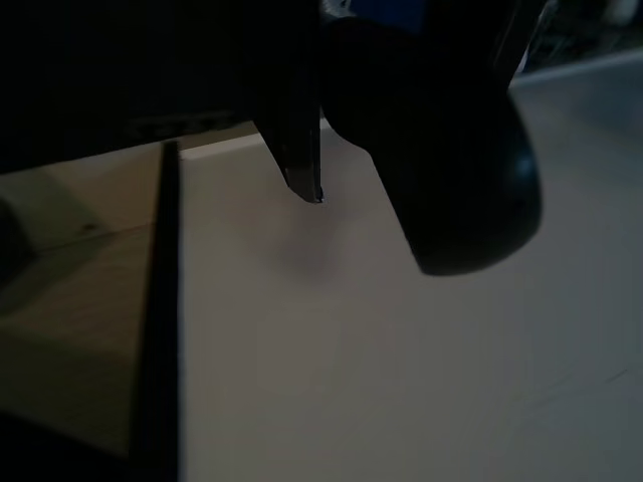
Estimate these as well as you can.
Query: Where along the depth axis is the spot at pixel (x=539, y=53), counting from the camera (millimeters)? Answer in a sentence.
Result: Seen from the camera, the spot at pixel (x=539, y=53) lies at a depth of 667 millimeters.
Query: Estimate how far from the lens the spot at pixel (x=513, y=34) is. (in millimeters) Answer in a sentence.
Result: The distance between the lens and the spot at pixel (x=513, y=34) is 74 millimeters.
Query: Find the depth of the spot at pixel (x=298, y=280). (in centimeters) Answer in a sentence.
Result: The distance between the lens and the spot at pixel (x=298, y=280) is 35 centimeters.
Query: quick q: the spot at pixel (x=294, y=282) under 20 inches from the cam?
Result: Yes
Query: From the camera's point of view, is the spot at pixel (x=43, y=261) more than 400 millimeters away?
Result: Yes
